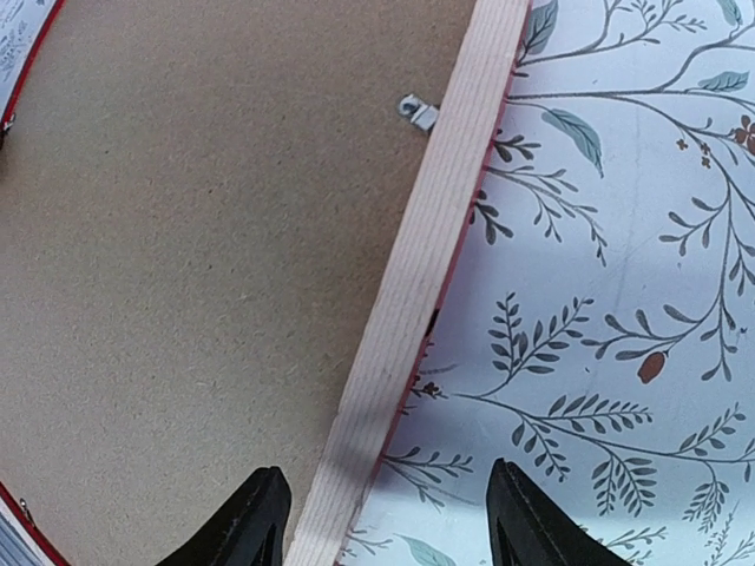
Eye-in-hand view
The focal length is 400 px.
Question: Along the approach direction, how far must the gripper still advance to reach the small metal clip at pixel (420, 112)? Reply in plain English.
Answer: The fingertips would draw even with the small metal clip at pixel (420, 112) after a forward move of 72 mm.

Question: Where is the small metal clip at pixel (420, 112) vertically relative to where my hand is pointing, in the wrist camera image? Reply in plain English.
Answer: Relative to where the jaws point in the wrist view, the small metal clip at pixel (420, 112) is 84 mm up.

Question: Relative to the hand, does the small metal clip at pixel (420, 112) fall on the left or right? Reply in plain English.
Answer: To line up with the small metal clip at pixel (420, 112), the gripper must shift right.

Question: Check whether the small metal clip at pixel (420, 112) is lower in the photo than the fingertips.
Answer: No.

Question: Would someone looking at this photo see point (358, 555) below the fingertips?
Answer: Yes.

